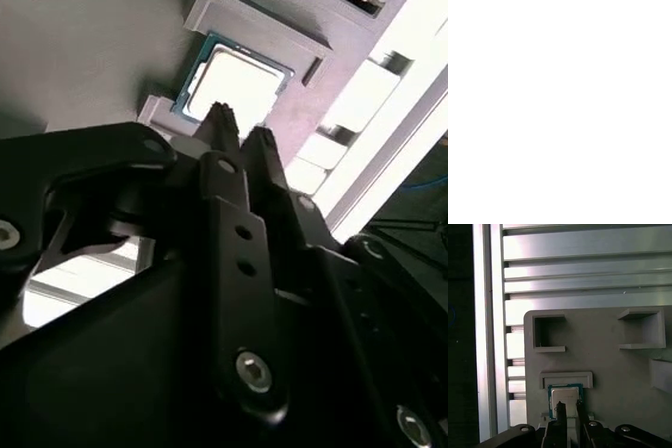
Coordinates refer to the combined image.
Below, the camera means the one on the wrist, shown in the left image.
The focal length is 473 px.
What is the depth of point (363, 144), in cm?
22.6
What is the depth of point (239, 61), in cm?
18.1
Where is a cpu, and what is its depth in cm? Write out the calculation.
Pixel: (239, 85)
Edge pixels: (191, 70), (269, 109)
Span in pixels = sqrt((269 - 191)^2 + (109 - 70)^2) = 87 px
Physical span: about 3.6 cm
Distance from the camera = focal length * physical span / span in pixels = 473 * 3.6 / 87 = 19.6 cm
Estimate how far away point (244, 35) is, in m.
0.178
